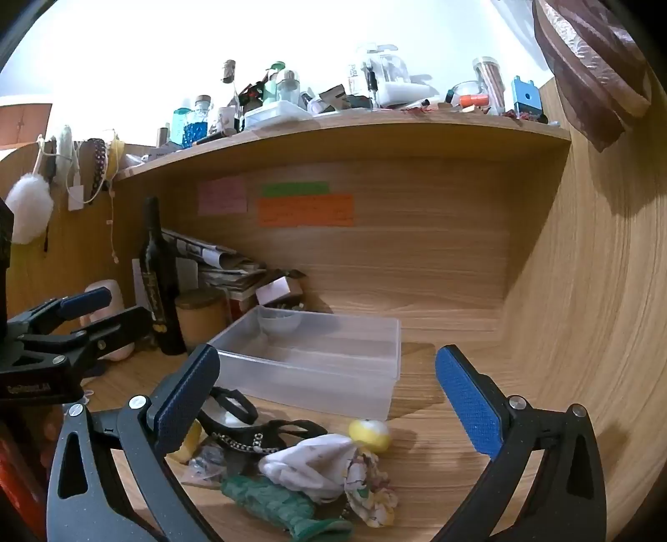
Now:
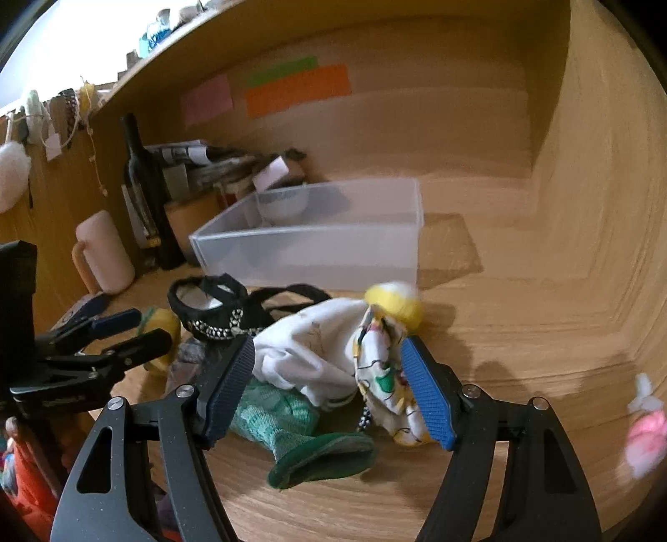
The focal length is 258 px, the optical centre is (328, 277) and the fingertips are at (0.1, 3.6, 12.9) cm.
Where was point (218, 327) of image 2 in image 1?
[242, 443]
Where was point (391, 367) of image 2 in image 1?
[367, 484]
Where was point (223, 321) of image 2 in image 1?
[246, 440]
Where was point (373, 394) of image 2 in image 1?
[355, 497]
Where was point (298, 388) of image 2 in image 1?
[304, 491]
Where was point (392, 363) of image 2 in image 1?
[368, 481]
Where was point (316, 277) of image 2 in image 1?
[306, 397]
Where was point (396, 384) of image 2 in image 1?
[370, 493]
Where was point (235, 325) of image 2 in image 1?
[257, 444]
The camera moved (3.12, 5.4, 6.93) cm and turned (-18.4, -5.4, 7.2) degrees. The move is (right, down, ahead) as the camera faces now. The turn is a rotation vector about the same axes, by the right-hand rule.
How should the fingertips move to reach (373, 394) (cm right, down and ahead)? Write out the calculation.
In image 1: (355, 497)
Lens distortion: too large to triangulate
Depth by eye ≈ 11.2 cm
Right of the camera ≈ 2.1 cm
Down from the camera ≈ 5.6 cm
Offset = (right, down, depth) − fingertips = (2.1, 5.6, 11.2) − (0.1, 3.6, 12.9) = (2.0, 2.0, -1.7) cm
If I closed now, would that point be between the fingertips? maybe
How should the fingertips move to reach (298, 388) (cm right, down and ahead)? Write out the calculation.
In image 1: (304, 491)
Lens distortion: noticeable, but triangulation still works here
With the camera's turn undone = (304, 491) rotated by (18.4, 5.4, -7.2) degrees = (348, 377)
Disparity in x = 348 − 298 = 50 px
Pixels from centre = 348 − 328 = 20 px
Depth = (focal length × move right − pixels from centre × move ahead) / disparity = (258 × 3.12 − 20 × 6.93) / 50 = (804.96 − 138.6) / 50 = 666.36 / 50 = 13.3 cm
Right of the camera ≈ -1.6 cm
Down from the camera ≈ 6.2 cm
Offset = (right, down, depth) − fingertips = (-1.6, 6.2, 13.3) − (0.1, 3.6, 12.9) = (-1.7, 2.6, 0.4) cm
If I closed now, would that point be between the fingertips? no
